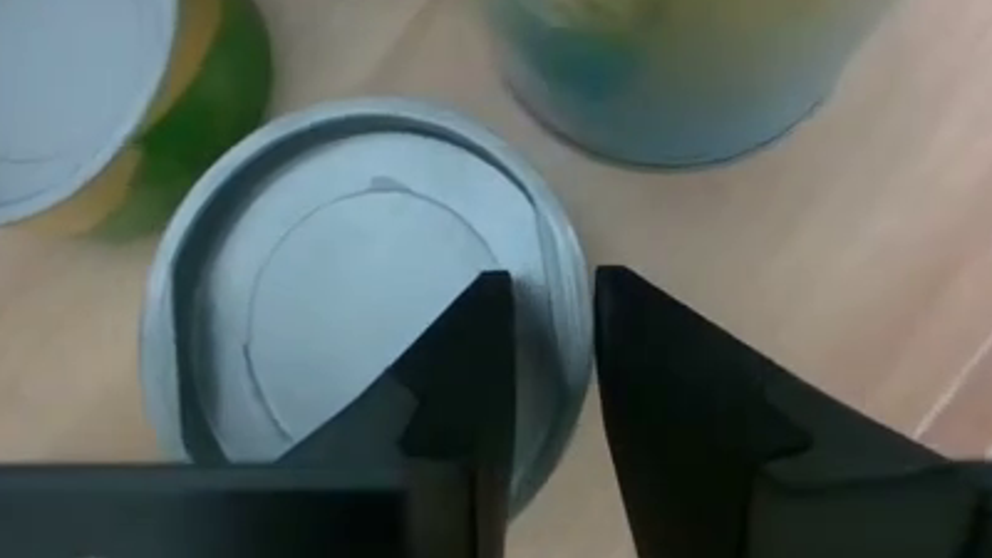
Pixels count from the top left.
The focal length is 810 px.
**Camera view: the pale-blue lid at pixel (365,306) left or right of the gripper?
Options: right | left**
left

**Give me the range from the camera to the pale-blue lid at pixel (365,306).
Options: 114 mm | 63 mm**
114 mm

